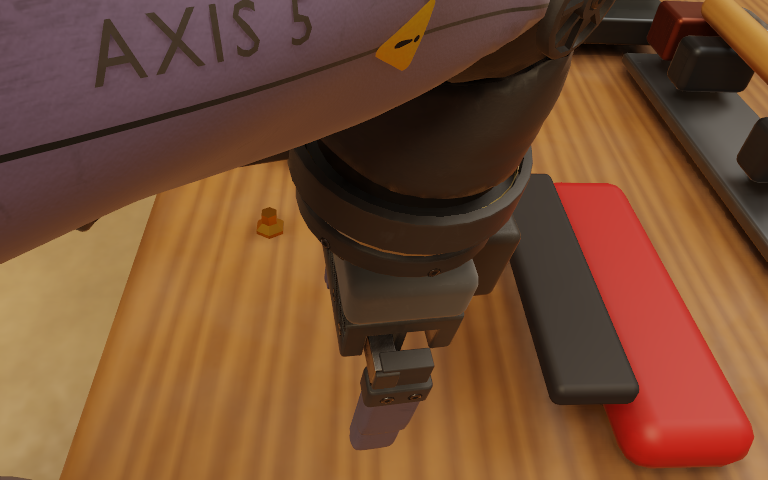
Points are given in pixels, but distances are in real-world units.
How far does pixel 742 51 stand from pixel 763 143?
10.6cm

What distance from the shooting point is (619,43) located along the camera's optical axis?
0.67 metres

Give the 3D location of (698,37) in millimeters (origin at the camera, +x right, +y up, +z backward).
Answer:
(291, 187, -554)

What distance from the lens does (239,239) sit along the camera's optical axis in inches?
17.01

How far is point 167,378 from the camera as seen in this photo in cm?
34.5

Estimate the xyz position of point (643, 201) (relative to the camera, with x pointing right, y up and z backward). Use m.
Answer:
(0.214, 0.032, -0.493)

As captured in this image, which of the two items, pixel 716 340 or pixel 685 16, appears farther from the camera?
pixel 685 16

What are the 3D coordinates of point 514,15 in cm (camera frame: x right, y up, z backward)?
(2.2, 3.7, -10.0)

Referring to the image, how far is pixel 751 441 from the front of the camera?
0.31 metres

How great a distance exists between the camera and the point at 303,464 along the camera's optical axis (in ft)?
1.03

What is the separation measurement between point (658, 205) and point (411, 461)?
1.013 ft

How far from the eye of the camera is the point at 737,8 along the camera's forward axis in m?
0.53

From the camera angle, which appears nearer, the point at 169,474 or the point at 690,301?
the point at 169,474

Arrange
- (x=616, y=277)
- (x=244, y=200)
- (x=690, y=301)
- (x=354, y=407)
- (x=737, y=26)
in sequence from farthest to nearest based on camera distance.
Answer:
(x=737, y=26)
(x=244, y=200)
(x=690, y=301)
(x=616, y=277)
(x=354, y=407)

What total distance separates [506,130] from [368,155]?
3.3 cm

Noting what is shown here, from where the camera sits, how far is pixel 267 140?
8.0cm

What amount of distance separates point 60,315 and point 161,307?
1094 mm

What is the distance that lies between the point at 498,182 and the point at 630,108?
516mm

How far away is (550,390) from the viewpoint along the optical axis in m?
0.30

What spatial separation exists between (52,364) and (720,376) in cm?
125.2

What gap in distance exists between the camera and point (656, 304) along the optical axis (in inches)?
14.30

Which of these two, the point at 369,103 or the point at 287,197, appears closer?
the point at 369,103

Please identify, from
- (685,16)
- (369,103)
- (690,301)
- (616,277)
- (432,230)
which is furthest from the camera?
(685,16)
